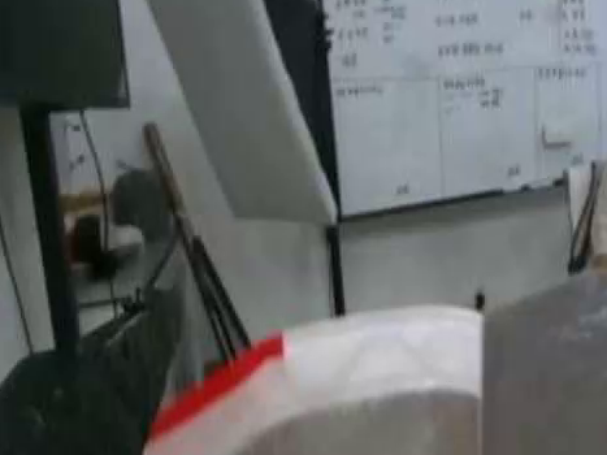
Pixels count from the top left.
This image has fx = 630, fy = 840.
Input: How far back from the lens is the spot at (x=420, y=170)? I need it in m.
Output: Depth: 2.52 m.
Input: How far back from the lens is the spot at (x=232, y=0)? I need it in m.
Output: Depth: 1.49 m.
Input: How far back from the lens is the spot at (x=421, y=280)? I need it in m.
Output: Depth: 2.67 m.
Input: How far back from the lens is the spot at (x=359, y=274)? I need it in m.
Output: Depth: 2.66 m.
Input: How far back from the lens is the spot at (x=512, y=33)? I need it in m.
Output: Depth: 2.45 m.
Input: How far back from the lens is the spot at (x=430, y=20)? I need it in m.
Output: Depth: 2.46 m.
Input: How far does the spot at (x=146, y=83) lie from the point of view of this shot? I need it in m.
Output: Depth: 2.47 m.
